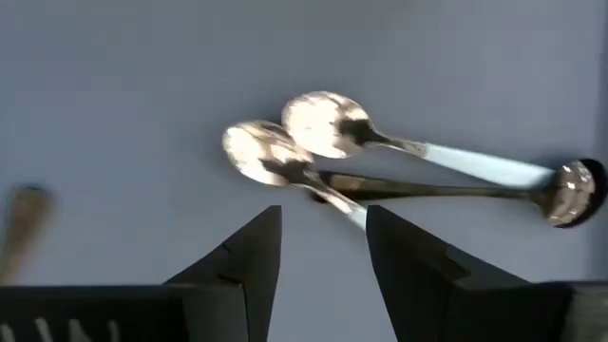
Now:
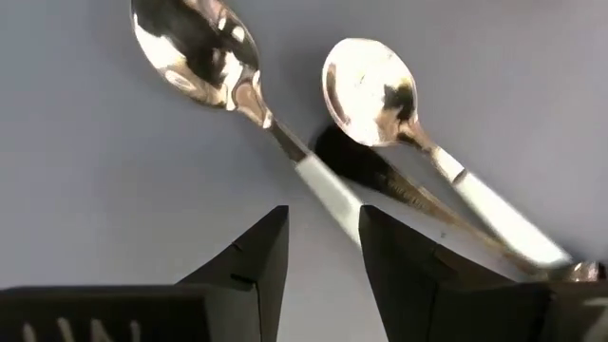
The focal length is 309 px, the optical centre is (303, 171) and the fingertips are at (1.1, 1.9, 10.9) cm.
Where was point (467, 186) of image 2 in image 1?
[434, 155]
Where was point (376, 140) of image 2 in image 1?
[343, 155]
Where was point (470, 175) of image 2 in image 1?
[432, 147]
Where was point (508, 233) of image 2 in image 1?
[486, 174]
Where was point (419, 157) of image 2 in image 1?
[390, 149]
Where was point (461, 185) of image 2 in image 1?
[428, 156]
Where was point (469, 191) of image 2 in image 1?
[437, 158]
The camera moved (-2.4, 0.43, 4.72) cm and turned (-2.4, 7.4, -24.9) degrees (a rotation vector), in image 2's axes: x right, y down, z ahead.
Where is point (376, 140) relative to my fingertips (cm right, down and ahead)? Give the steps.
Match in image 1: (343, 155)
Lens distortion: small
With the camera's turn undone = (343, 155) rotated by (2.4, -7.4, 24.9) degrees = (310, 152)
Parallax in x = 310 − 376 = -66 px
Pixels from centre = 310 − 303 = 7 px
Depth = (focal length × move right − pixels from centre × move ahead) ÷ parallax = (309 × (-2.4) − 7 × 4.72) ÷ (-66) = (-741.6 − 33.04) ÷ (-66) = -774.64 ÷ (-66) = 11.7 cm
Right of the camera = (x − centre x) × depth ÷ focal length = (376 − 303) × 11.7 ÷ 309 = 2.8 cm
Down from the camera = (y − centre y) × depth ÷ focal length = (140 − 171) × 11.7 ÷ 309 = -1.2 cm
From the fingertips = (right, down, depth) − fingertips = (2.8, -1.2, 11.7) − (1.1, 1.9, 10.9) = (1.7, -3.1, 0.8) cm
Between the fingers? no
